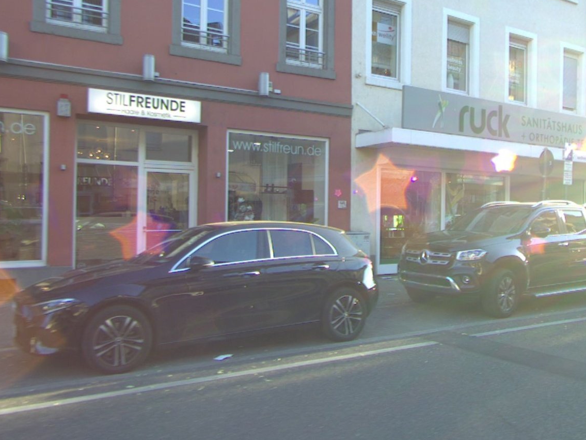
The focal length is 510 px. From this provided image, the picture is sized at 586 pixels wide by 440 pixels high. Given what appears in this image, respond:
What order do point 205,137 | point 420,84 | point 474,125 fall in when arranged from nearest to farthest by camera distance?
point 205,137, point 420,84, point 474,125

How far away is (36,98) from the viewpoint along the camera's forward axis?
27.4ft

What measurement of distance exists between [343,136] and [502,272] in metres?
4.96

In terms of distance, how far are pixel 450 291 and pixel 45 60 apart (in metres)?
7.52

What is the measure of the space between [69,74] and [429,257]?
6.64 m

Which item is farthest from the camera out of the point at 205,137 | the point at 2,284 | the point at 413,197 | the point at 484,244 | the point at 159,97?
the point at 413,197

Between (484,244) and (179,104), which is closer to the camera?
(484,244)

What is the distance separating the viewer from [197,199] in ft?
33.2

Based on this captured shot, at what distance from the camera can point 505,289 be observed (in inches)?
315

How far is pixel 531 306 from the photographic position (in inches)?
334

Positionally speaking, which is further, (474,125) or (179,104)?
(474,125)

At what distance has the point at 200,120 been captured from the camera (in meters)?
9.82

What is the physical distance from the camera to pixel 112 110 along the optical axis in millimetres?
8955

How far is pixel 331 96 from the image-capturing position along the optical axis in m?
11.3

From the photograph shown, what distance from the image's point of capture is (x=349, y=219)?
11.7m

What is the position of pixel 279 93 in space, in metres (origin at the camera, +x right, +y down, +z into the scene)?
(-0.28, -2.53, 10.50)

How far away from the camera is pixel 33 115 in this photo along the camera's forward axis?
8.90 meters

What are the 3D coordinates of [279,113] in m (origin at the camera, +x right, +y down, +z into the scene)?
(-0.29, -2.15, 10.61)

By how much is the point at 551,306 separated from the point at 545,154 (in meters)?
4.73

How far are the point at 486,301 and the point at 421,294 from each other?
1550 millimetres

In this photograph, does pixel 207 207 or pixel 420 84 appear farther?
pixel 420 84

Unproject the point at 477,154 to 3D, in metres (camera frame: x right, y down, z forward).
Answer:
(4.72, -1.61, 13.03)

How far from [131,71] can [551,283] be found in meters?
8.10
